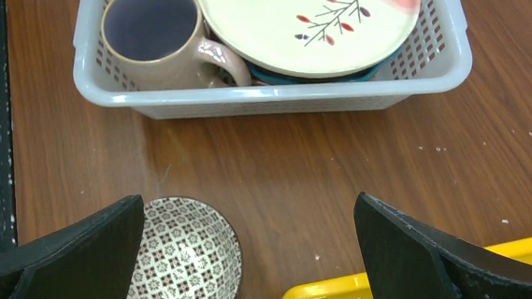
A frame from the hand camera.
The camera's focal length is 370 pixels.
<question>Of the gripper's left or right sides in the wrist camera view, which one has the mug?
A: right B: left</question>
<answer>B</answer>
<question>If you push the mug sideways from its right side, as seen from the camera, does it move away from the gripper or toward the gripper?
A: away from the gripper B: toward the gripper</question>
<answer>A</answer>
